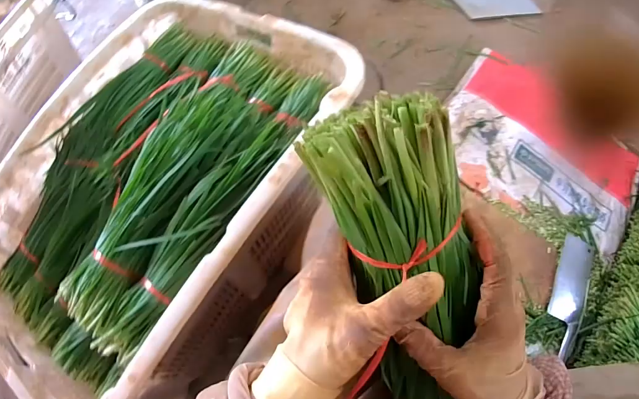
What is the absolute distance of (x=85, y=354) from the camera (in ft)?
1.495

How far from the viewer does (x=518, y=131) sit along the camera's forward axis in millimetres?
870

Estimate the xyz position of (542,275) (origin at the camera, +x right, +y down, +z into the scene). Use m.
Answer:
(0.492, 0.152, 0.720)

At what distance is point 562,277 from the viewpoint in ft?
2.309

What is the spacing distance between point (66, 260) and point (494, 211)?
86.1cm

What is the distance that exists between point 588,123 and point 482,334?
39.00 inches

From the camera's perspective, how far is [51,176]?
0.601 meters

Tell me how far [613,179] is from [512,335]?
0.888 meters

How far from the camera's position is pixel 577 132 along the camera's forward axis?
0.875 metres

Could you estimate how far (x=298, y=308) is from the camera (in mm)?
237

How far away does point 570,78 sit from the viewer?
38.14 inches

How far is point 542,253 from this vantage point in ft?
2.446

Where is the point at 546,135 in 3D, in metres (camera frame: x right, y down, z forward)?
(0.600, -0.190, 0.875)

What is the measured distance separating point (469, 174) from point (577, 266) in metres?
0.337

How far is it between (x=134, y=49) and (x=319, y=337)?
0.685 m

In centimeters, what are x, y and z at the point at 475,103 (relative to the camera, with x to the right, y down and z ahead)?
(39.7, -25.8, 90.5)

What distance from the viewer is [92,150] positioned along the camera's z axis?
592 millimetres
